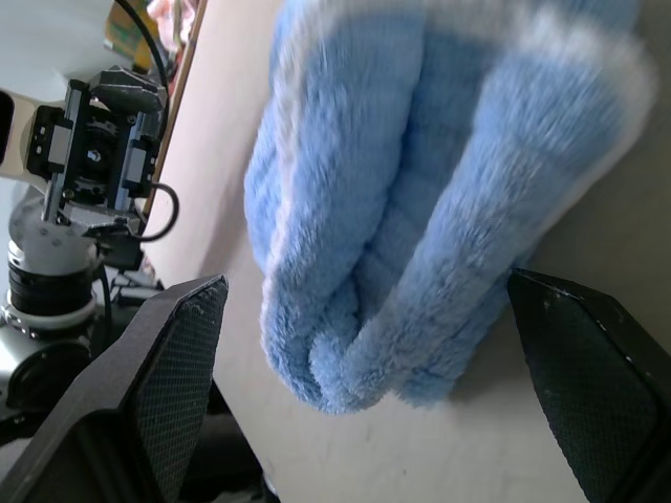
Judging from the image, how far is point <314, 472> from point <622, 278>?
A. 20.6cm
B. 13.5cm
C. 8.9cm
B
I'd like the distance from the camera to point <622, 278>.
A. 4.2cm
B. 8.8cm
B
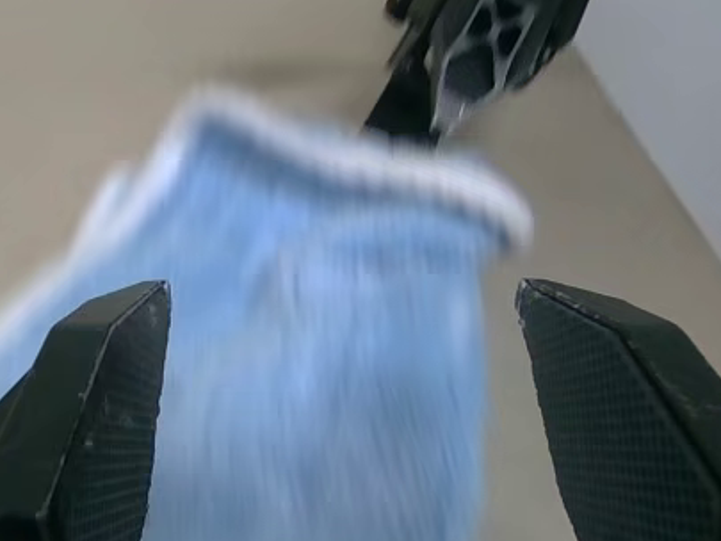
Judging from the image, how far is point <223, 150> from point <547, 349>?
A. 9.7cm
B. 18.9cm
B
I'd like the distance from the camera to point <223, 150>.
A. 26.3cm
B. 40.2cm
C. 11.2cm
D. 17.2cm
A
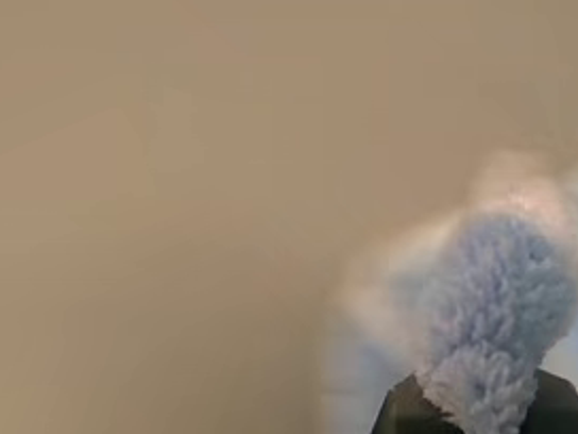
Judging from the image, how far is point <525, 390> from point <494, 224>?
1.6cm
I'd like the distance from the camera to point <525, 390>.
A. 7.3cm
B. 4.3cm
A
